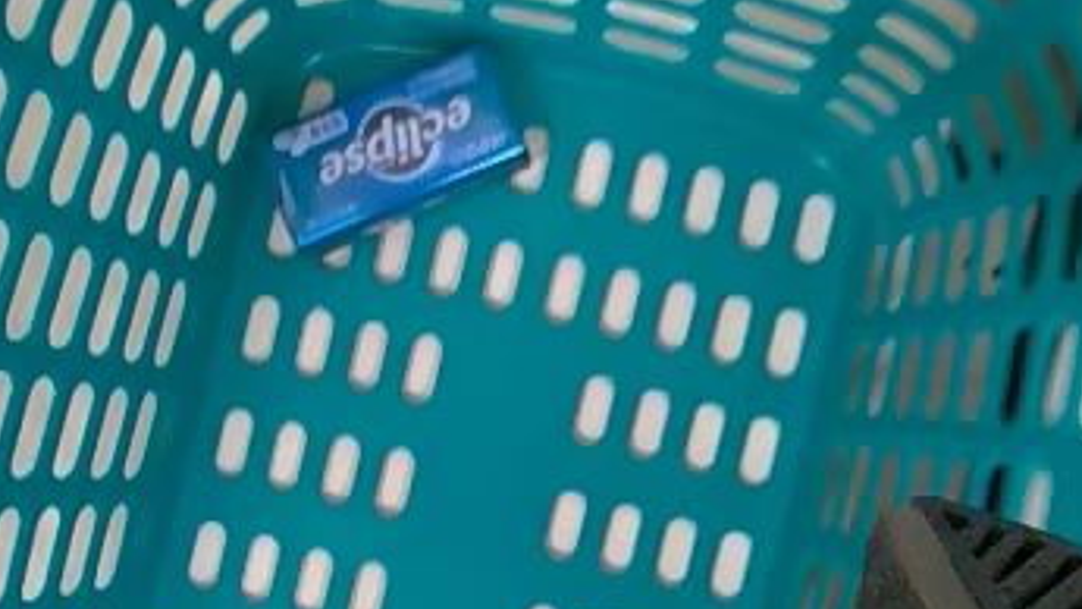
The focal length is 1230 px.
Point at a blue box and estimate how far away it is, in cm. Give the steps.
Pixel: (377, 155)
Opposite edges: (281, 196), (503, 101)
Size in the image = sqrt((503 - 281)**2 + (196 - 101)**2) = 241 px
True size ~ 7.4 cm
Distance = focal length * true size / size in the image = 1230 * 7.4 / 241 = 37.8 cm
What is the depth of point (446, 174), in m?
0.37
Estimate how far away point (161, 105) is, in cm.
33.1
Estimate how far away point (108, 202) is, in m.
0.32
